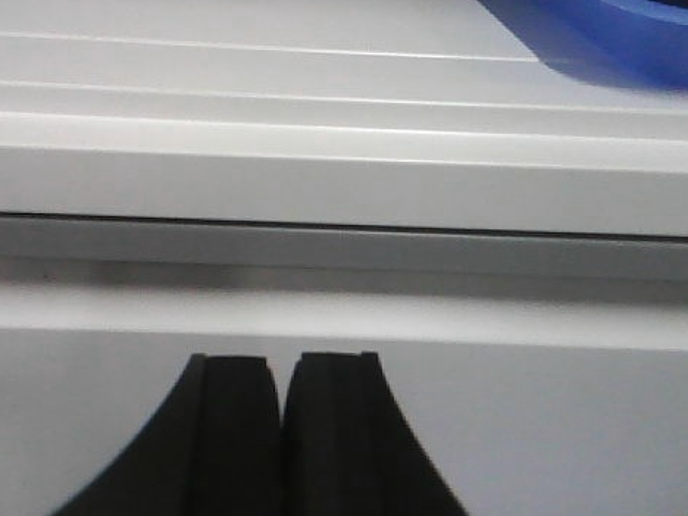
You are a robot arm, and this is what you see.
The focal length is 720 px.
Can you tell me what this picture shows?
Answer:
Two dark gripper fingers point toward a pale grey and white surface with horizontal ridges and a dark seam, with part of a curved blue object at the top right.
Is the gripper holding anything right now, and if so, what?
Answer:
Nothing visible between the fingers.
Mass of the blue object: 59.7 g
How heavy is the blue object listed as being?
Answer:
59.7 g
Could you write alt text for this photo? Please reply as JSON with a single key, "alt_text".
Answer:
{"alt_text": "Black gripper fingers in front of a pale surface with horizontal ridges, with a blue curved object partly visible in the top right corner."}
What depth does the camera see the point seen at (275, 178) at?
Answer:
20.4 cm
